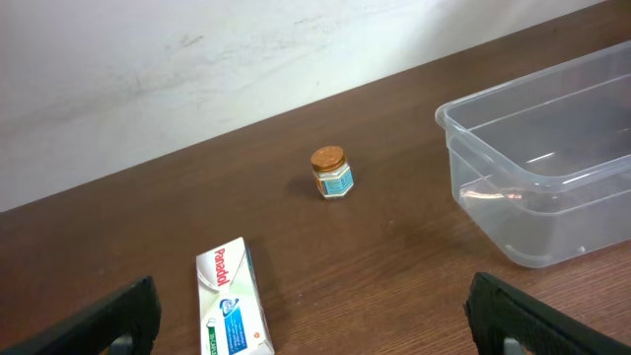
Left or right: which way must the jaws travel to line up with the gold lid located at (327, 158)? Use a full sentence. For alignment with the gold lid located at (327, 158), the direction of travel is right.
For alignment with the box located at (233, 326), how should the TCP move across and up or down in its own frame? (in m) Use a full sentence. In the tool frame, pointing the fingers straight at the box located at (233, 326) calls for a shift of 0.06 meters to the left and 0.14 meters down.
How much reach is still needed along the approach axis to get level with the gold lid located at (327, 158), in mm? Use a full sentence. The fingertips would draw level with the gold lid located at (327, 158) after a forward move of 270 millimeters.
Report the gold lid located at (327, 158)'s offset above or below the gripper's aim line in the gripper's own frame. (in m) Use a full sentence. In the end effector's frame, the vertical correction needed to align with the gold lid located at (327, 158) is 0.07 meters down.
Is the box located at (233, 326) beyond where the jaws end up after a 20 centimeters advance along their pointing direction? No.
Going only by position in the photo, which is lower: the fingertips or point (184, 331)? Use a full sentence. In the photo, point (184, 331) appears lower than the fingertips.
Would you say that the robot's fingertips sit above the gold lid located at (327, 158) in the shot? No.
